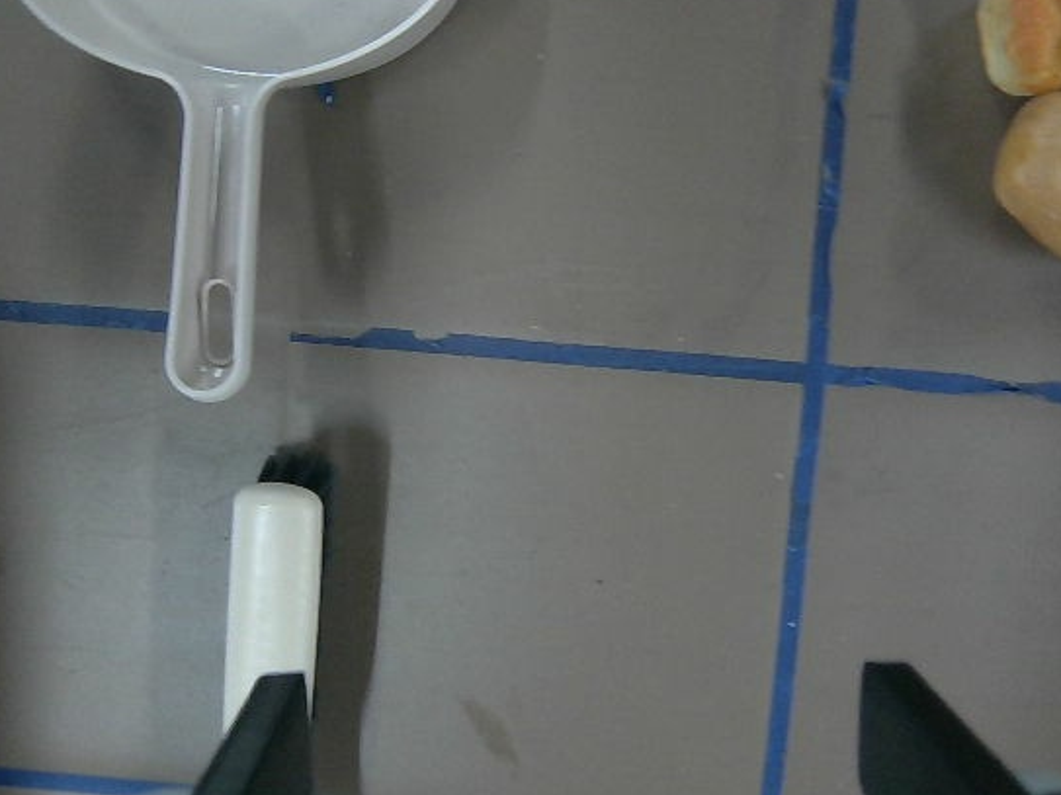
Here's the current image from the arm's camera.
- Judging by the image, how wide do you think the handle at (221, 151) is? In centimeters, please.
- 3.1 cm
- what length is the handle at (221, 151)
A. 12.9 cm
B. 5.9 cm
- A
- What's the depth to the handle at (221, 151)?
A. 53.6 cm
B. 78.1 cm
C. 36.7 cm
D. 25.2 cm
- C
